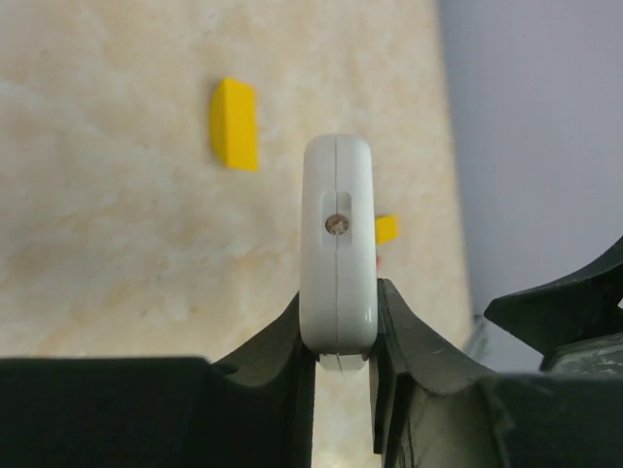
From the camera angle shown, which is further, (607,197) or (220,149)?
(607,197)

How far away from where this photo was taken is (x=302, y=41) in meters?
0.34

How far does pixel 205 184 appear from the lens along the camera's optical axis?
0.25 m

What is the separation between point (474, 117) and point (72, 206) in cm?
66.1

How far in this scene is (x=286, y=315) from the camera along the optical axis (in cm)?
11.3

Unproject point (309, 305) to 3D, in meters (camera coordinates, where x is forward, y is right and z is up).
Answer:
(0.090, 0.000, -0.015)

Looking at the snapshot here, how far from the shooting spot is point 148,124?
0.22 meters

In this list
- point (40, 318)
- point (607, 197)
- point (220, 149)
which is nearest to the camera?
point (40, 318)

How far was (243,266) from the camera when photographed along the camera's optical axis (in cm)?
27.5

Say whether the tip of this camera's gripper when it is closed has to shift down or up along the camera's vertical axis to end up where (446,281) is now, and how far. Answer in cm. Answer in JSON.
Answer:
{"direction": "down", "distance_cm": 5.1}

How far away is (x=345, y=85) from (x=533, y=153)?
0.42 m

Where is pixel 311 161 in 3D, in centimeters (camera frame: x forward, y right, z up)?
(9.8, 0.0, 1.7)

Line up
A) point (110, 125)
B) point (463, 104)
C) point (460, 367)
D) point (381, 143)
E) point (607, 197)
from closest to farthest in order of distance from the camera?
point (460, 367)
point (110, 125)
point (381, 143)
point (607, 197)
point (463, 104)

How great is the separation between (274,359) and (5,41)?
17.6cm

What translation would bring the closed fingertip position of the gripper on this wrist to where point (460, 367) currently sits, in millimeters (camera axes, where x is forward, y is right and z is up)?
(-68, 16, -7)

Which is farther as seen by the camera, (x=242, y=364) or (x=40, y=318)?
(x=40, y=318)

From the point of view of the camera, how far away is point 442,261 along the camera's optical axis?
606mm

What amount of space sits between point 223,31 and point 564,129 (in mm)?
578

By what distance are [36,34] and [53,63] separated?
0.039 ft

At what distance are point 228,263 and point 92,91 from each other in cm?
11.6

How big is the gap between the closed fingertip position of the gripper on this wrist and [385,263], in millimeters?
305

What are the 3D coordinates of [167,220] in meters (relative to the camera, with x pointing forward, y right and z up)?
(0.231, -0.076, 0.007)

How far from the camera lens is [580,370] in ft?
0.58

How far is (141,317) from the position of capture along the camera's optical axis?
0.22 metres

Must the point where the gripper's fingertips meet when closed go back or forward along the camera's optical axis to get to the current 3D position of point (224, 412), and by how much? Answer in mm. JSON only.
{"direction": "back", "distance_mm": 110}

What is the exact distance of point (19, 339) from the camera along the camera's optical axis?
17.4 centimetres

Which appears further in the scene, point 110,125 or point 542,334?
point 542,334
